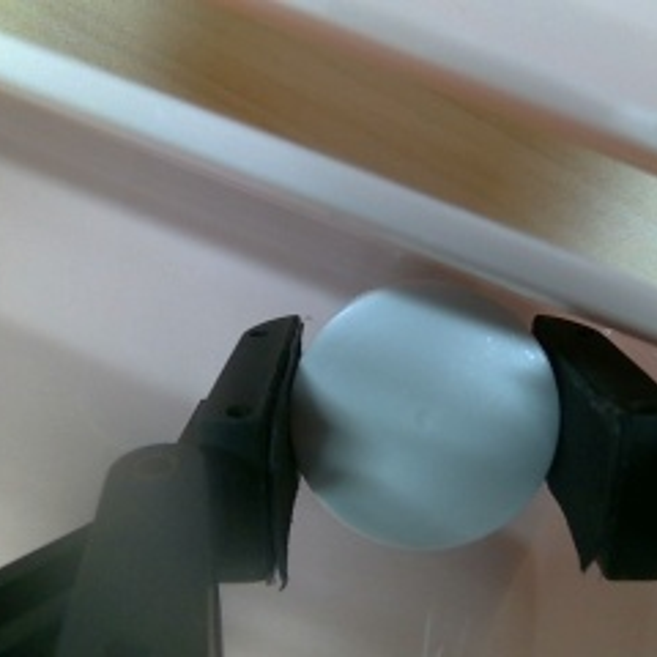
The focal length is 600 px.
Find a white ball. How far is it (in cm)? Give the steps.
Location: (425, 414)
Opposite edges: (427, 286), (427, 548)
Size in pixels = 548 - 286 = 262 px
Actual size ≈ 3.9 cm
Distance = focal length * actual size / size in pixels = 600 * 3.9 / 262 = 8.9 cm
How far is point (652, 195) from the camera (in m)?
0.161
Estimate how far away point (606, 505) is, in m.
0.075
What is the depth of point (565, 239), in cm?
16.5
